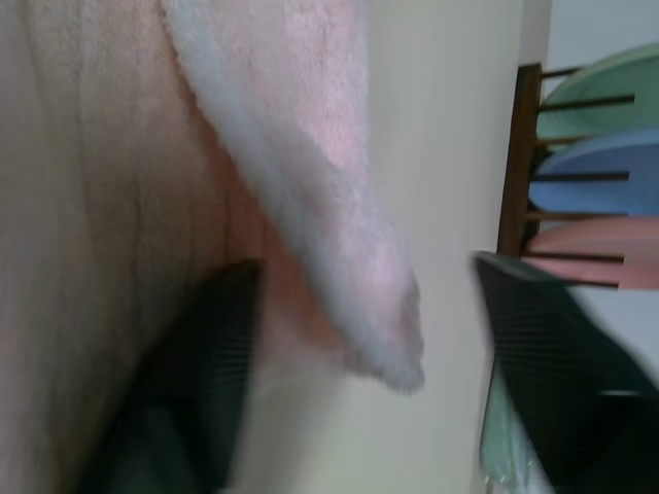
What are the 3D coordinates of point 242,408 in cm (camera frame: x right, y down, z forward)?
(-1.6, 3.1, 7.8)

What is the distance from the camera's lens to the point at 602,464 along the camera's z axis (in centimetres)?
6.3

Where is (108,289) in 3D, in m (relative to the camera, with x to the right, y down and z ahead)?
(-0.037, 0.007, 0.070)

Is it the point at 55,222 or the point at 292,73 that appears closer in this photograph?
the point at 55,222

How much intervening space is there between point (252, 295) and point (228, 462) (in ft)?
0.10

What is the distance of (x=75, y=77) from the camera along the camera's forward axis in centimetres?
6.6

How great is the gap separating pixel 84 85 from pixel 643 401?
3.93 inches

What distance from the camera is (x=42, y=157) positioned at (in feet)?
0.21

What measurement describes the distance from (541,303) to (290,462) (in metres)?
0.08

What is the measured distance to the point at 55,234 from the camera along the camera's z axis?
6.3cm

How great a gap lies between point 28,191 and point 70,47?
0.081 feet

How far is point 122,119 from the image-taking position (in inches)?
2.82

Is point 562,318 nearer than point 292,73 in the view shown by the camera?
Yes

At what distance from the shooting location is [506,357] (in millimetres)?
84

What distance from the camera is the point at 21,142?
6.1cm

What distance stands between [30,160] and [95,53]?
0.02 meters

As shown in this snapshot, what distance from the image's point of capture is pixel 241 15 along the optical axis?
86 mm

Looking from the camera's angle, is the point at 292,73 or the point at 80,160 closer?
the point at 80,160

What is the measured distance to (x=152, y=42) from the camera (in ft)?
0.24

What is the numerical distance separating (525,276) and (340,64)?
0.08 meters

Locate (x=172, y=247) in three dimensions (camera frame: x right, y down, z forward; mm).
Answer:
(-30, 0, 80)
